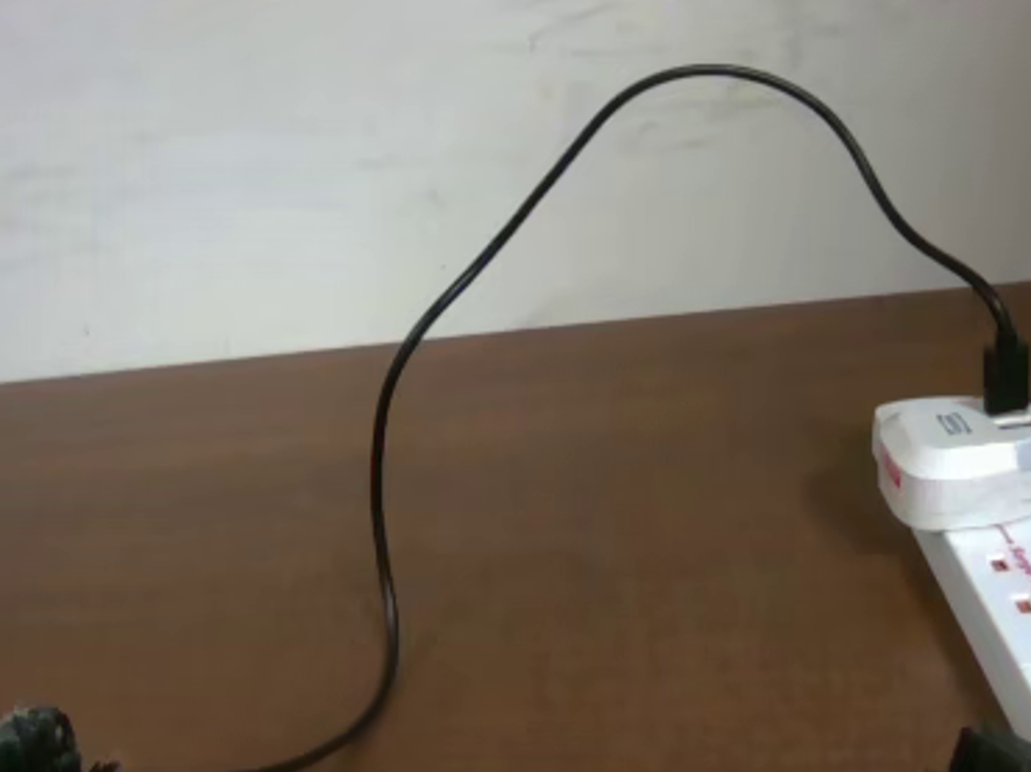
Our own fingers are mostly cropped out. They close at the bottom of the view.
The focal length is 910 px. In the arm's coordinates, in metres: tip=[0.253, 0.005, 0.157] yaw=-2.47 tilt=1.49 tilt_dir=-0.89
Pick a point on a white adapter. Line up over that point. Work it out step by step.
White adapter: pixel (973, 452)
Spot straight below the gripper: below the picture
Gap right in the picture ≈ 0.153 m
Gap up in the picture ≈ 0.222 m
Picture right, in the arm's axes = (cos(yaw), sin(yaw)) = (cos(-2.47), sin(-2.47)) = (-0.783, -0.622)
Picture up, in the arm's axes = (-sin(yaw), cos(yaw)) = (0.622, -0.783)
Move = gap right × picture right + gap up × picture up = 0.153 × (-0.783, -0.622) + 0.222 × (0.622, -0.783) = (0.018, -0.269) m
New position = tip + move = (0.253, 0.005) + (0.018, -0.269) = (0.271, -0.264) m
Distance to move = √(0.018² + (-0.269)²) = 0.270 m
Lined up already (within 0.02 m)? 0.270 ≥ 0.02, so no
